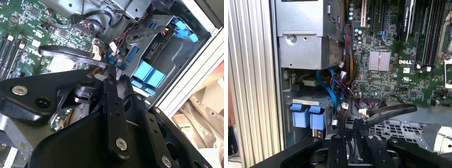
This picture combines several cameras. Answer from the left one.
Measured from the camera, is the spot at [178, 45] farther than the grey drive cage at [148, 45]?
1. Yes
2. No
1. Yes
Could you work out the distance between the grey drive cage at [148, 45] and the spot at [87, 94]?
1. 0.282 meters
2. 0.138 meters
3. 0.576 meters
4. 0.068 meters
2. 0.138 meters
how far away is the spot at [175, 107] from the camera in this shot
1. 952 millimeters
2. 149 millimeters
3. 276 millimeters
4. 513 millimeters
4. 513 millimeters
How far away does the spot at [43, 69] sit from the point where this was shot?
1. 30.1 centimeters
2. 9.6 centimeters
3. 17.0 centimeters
1. 30.1 centimeters
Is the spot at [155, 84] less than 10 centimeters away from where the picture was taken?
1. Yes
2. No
2. No
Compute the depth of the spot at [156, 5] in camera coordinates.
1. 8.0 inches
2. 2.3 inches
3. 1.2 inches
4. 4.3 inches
1. 8.0 inches
